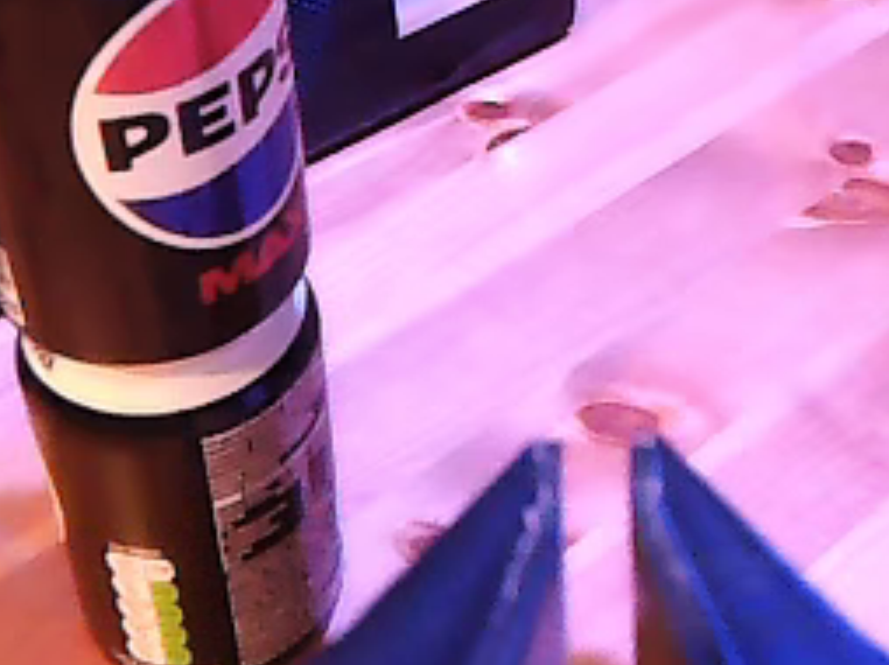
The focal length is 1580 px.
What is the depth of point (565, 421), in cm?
45.8
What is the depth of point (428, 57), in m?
0.558
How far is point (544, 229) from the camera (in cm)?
52.3
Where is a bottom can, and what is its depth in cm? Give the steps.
Location: (187, 467)
Endpoints: (61, 522), (329, 472)
Size in the image = sqrt((329 - 61)^2 + (522 - 472)^2) = 273 px
Physical size: about 5.9 cm
Distance from the camera = focal length * physical size / size in the image = 1580 * 5.9 / 273 = 34.1 cm
